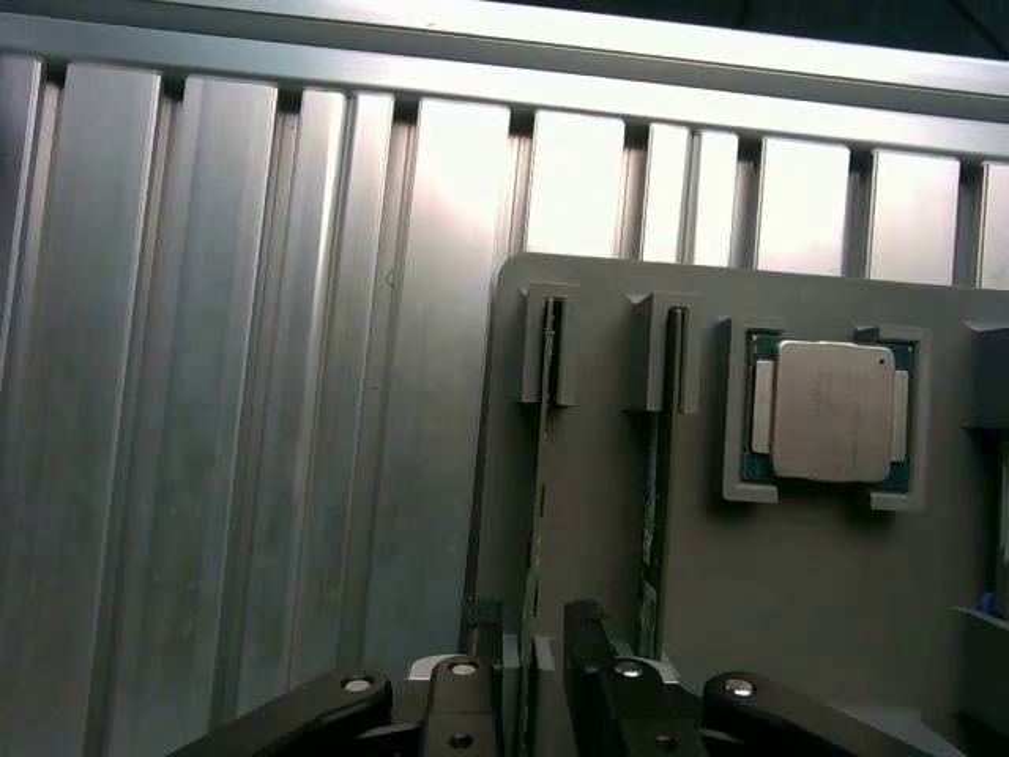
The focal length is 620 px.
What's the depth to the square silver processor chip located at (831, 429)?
18.9 centimetres.

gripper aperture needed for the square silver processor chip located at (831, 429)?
3.7 centimetres.

